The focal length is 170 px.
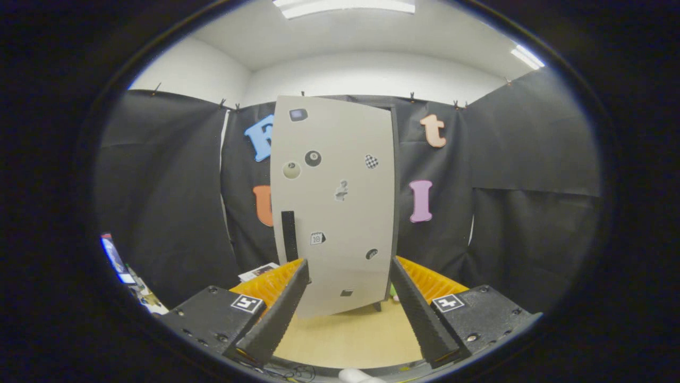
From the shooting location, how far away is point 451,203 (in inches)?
39.42

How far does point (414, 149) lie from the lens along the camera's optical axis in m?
1.030

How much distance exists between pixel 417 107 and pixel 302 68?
1.139 metres

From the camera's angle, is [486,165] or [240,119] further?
[240,119]

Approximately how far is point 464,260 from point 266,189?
5.124 feet

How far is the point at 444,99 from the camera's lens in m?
1.005

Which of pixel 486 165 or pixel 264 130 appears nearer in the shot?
pixel 486 165

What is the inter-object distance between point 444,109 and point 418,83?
351 millimetres

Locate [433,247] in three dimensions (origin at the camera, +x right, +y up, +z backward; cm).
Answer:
(61.2, -43.3, -102.0)

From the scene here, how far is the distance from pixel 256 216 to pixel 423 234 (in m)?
1.120

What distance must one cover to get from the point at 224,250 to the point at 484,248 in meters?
1.803

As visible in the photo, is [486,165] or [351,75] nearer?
[486,165]

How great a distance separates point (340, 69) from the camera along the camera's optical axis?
1106 mm

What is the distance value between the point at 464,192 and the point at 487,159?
32.4cm

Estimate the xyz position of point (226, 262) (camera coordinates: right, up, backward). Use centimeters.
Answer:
(-85.2, -56.8, -90.0)

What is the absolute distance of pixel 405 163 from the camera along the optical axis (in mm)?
1038

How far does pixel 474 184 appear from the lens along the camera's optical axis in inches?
37.71

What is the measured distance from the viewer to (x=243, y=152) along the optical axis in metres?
1.042

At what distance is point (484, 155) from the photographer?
82.4cm

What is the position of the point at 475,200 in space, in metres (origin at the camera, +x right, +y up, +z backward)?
(0.927, -0.061, -0.950)

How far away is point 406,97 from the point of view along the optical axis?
1046 mm
